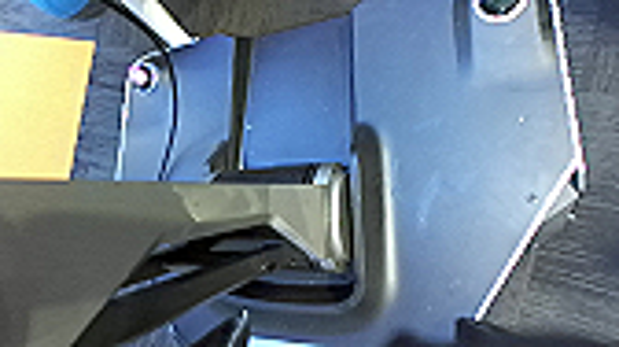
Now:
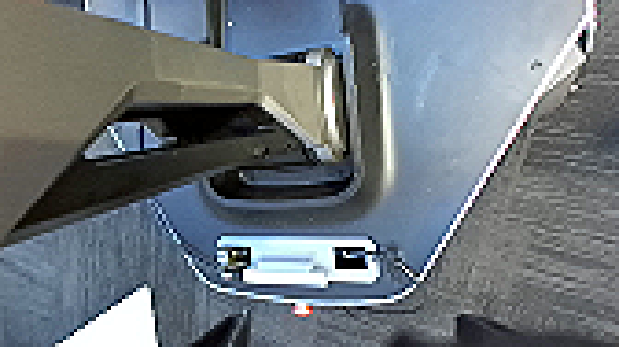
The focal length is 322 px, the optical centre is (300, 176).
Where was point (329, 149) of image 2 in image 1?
[333, 261]
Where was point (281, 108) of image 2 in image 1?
[289, 226]
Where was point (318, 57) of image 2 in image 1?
[327, 173]
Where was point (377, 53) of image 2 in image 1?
[382, 169]
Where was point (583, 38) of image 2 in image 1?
[575, 178]
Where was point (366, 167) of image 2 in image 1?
[368, 280]
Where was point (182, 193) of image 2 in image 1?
hidden
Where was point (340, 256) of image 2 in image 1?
out of view
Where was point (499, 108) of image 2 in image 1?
[498, 235]
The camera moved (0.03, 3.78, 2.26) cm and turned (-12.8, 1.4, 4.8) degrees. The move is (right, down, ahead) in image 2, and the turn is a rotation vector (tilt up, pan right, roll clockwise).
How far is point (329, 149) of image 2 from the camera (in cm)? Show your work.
In image 1: (333, 261)
Lens distortion: small
With the camera's turn undone = (333, 261) rotated by (12.8, -1.4, -4.8) degrees = (328, 185)
Disparity in y = 185 − 149 = 36 px
Pixels from centre = 185 − 176 = 9 px
Depth = (focal length × move down − pixels from centre × move ahead) ÷ disparity = (322 × 3.78 − 9 × 2.26) ÷ 36 = (1217.16 − 20.34) ÷ 36 = 1196.82 ÷ 36 = 33.2 cm
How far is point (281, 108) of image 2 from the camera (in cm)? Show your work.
In image 1: (289, 226)
Lens distortion: small
With the camera's turn undone = (289, 226) rotated by (12.8, -1.4, -4.8) degrees = (282, 155)
Disparity in y = 155 − 108 = 47 px
Pixels from centre = 155 − 176 = -21 px
Depth = (focal length × move down − pixels from centre × move ahead) ÷ disparity = (322 × 3.78 − (-21) × 2.26) ÷ 47 = (1217.16 − (-47.46)) ÷ 47 = 1264.62 ÷ 47 = 26.9 cm
